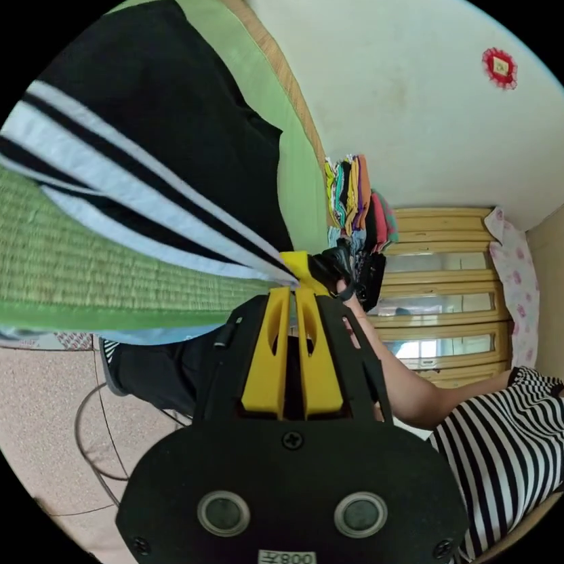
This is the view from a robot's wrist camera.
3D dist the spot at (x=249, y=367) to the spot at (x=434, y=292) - 76 in
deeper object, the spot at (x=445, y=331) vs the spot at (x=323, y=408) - the spot at (x=445, y=331)
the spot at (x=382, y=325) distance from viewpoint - 61 in
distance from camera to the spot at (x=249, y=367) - 3 in
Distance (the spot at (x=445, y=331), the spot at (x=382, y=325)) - 25 in
